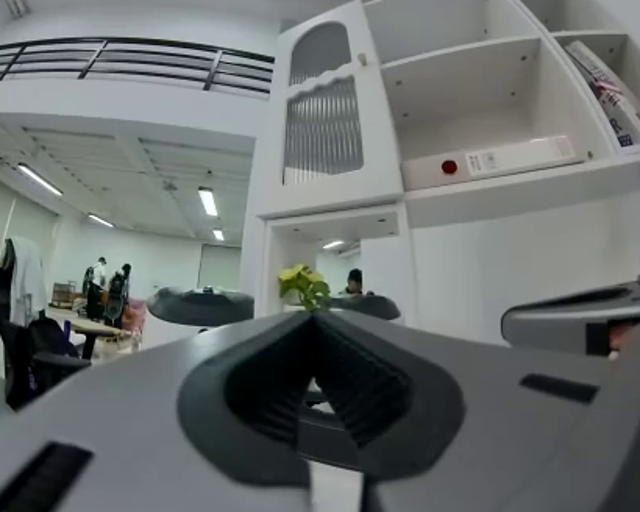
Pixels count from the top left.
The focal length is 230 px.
Comparing how far the surface at (420, 41) and the surface at (494, 163) are from the camera, the nearer is the surface at (494, 163).
Comparing how far the surface at (386, 184) and the surface at (437, 113) are from the camera, the nearer is the surface at (386, 184).
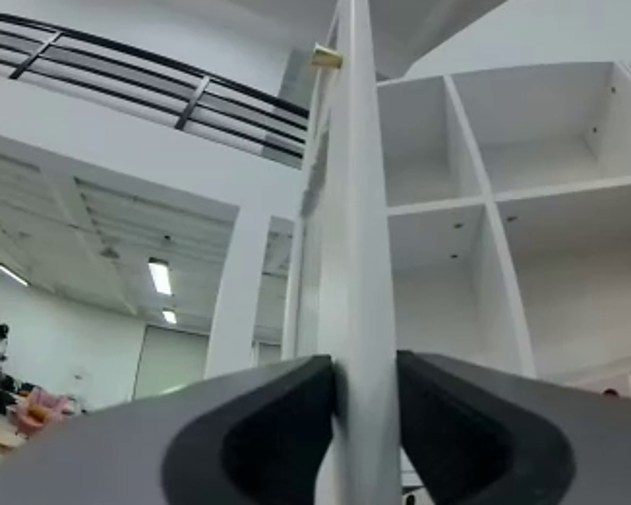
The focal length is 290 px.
Comparing how far the surface at (510, 51) and the surface at (217, 6) are from the camera, the nearer is the surface at (510, 51).
Comparing how far the surface at (521, 12) and the surface at (459, 238) are from the camera, the nearer is the surface at (459, 238).
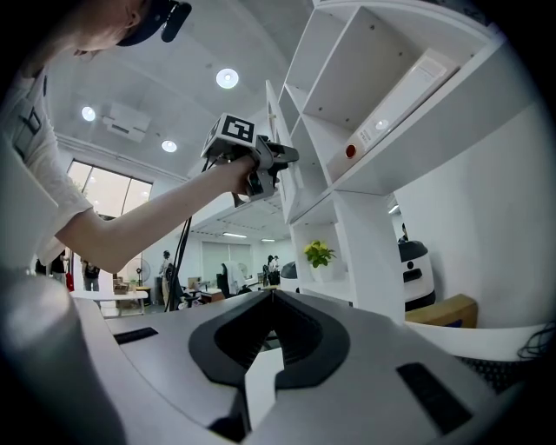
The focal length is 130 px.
Comparing how far the surface at (286, 242) and the surface at (350, 139) are from the camera, the nearer is the surface at (350, 139).
Comparing how far the surface at (343, 198) and the surface at (158, 259) are from the camera, the nearer is the surface at (343, 198).
